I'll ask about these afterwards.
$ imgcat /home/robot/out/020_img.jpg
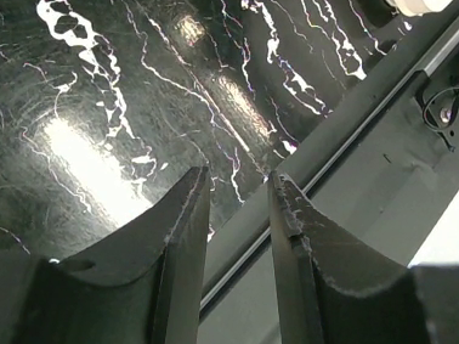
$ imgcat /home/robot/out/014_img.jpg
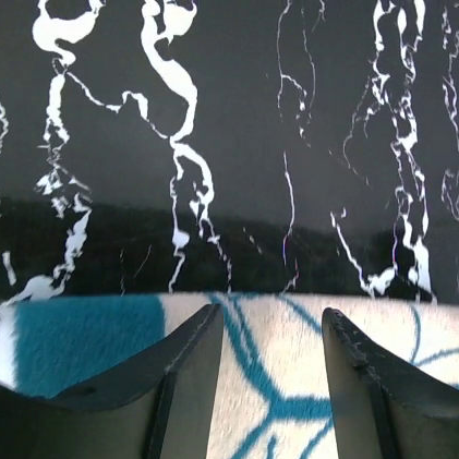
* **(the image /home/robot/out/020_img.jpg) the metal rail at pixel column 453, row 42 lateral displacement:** 22.2 cm to the right
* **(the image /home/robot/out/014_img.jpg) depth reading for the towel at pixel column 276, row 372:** 18.2 cm
